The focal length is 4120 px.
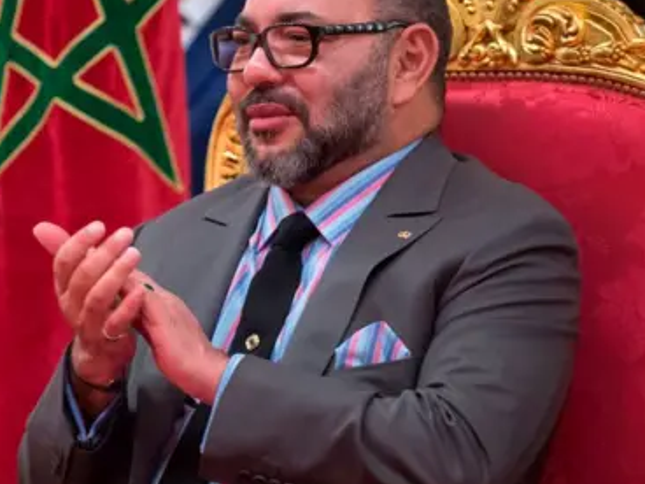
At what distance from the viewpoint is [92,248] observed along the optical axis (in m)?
4.88

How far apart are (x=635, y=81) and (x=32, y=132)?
1.24m

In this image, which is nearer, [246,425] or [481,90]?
[246,425]

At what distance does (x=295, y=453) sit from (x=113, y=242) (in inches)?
13.1

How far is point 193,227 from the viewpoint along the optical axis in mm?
5572

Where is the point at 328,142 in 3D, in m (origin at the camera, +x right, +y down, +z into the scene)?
(0.01, -0.13, 5.27)

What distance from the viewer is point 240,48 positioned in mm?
5426

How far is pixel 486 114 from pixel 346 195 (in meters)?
0.48

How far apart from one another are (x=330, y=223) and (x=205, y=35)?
2.41 meters

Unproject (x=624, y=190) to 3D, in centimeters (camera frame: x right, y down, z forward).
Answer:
(40, -7, 546)

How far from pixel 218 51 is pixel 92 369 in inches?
22.7

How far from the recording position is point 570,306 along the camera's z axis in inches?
199

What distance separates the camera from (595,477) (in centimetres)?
534

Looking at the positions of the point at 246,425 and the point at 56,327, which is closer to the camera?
the point at 246,425

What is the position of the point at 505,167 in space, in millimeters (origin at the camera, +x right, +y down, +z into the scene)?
(252, -102, 5663)

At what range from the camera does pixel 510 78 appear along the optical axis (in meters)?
5.80

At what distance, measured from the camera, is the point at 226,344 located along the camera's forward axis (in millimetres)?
5189

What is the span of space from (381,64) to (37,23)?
51.0 inches

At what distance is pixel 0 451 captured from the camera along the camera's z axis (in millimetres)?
6435

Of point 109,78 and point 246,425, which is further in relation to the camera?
point 109,78

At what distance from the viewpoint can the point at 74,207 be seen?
6474 mm
